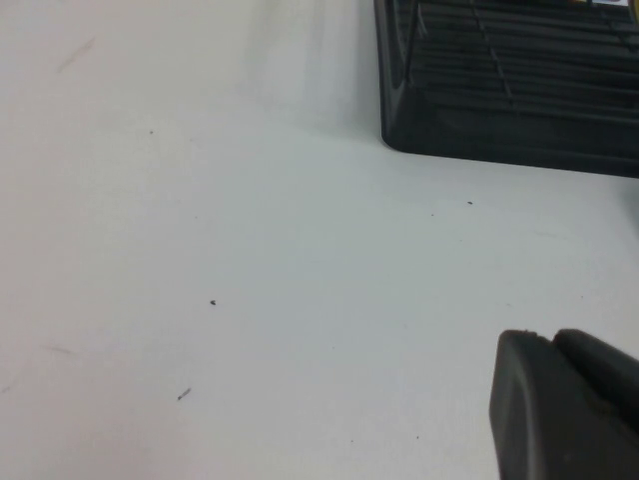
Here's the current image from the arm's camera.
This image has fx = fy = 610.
Query: i need the depth for point column 587, row 424
[mm]
Result: approximately 82 mm
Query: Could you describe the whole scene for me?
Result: The view looks down at a mostly bare, pale surface with a few dark specks and scuff marks. A black slatted object sits at the upper right, with a bit of something colourful just visible at the top edge. Dark gripper fingers poke in from the lower right corner.
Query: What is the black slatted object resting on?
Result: It is resting on the white, lightly marked surface.
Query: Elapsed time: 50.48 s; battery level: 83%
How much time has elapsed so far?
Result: The elapsed time is 50.48 s.
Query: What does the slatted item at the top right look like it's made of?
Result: It looks like it's made of black plastic, though it could be coated metal.
